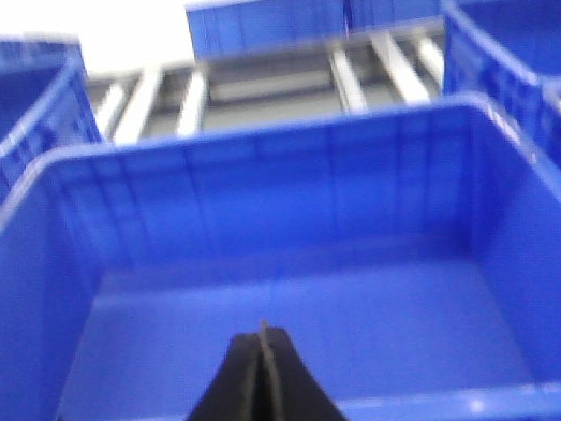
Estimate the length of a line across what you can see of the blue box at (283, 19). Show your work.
True span ≈ 41.6 cm
Edge pixels: (190, 34), (342, 11)
Span in pixels = sqrt((342 - 190)^2 + (34 - 11)^2) = 154 px
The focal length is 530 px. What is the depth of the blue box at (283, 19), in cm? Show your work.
Depth = focal length * true span / span in pixels = 530 * 41.6 / 154 = 143.2 cm
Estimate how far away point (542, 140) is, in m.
0.47
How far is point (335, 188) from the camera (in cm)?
53.5
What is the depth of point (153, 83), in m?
1.08
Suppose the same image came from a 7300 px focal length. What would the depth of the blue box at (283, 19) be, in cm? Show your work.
Depth = focal length * true span / span in pixels = 7300 * 41.6 / 154 = 1971.9 cm
